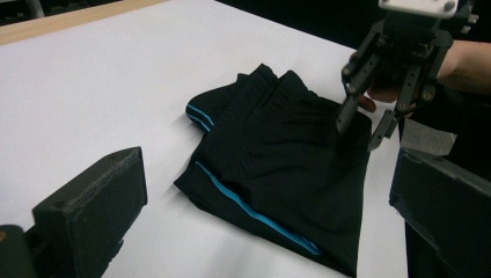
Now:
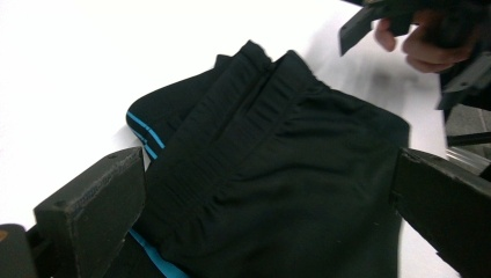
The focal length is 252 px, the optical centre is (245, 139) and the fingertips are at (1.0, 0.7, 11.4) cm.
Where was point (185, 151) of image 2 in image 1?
[227, 127]
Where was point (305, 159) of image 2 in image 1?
[301, 137]
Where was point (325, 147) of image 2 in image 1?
[315, 131]
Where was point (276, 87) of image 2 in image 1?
[281, 93]
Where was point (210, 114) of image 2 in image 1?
[239, 108]
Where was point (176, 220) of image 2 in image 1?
[229, 161]
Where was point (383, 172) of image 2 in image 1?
[354, 148]
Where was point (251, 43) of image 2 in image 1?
[263, 65]
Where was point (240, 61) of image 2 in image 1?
[256, 76]
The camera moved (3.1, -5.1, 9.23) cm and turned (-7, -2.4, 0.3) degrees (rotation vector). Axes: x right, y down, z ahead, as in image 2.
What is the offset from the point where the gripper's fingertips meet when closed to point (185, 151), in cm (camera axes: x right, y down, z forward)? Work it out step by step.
In image 1: (227, 127)
Lens distortion: small
Corrected for the turn = (227, 127) rotated by (7, 2.4, -0.3) degrees = (237, 96)
Shift in y = 96 - 151 = -55 px
Pixels from centre = 96 - 139 = -43 px
Depth = (focal length * move down - pixels from centre * move ahead) / shift = (252 * (-5.1) - (-43) * 9.23) / (-55) = (-1285.2 - (-396.89)) / (-55) = -888.31 / (-55) = 16.2 cm
Right of the camera = (x - centre x) * depth / focal length = (185 - 245) * 16.2 / 252 = -3.9 cm
Down from the camera = (y - centre y) * depth / focal length = (151 - 139) * 16.2 / 252 = 0.8 cm
Offset = (right, down, depth) - fingertips = (-3.9, 0.8, 16.2) - (1.0, 0.7, 11.4) = (-4.9, 0.1, 4.8) cm
Between the fingers? no
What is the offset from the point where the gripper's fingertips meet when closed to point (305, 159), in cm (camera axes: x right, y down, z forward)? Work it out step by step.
In image 1: (301, 137)
Lens distortion: small
Corrected for the turn = (301, 137) rotated by (7, 2.4, -0.3) degrees = (313, 106)
Shift in y = 106 - 159 = -53 px
Pixels from centre = 106 - 139 = -33 px
Depth = (focal length * move down - pixels from centre * move ahead) / shift = (252 * (-5.1) - (-33) * 9.23) / (-53) = (-1285.2 - (-304.59)) / (-53) = -980.61 / (-53) = 18.5 cm
Right of the camera = (x - centre x) * depth / focal length = (305 - 245) * 18.5 / 252 = 4.4 cm
Down from the camera = (y - centre y) * depth / focal length = (159 - 139) * 18.5 / 252 = 1.5 cm
Offset = (right, down, depth) - fingertips = (4.4, 1.5, 18.5) - (1.0, 0.7, 11.4) = (3.4, 0.8, 7.1) cm
Between the fingers? no
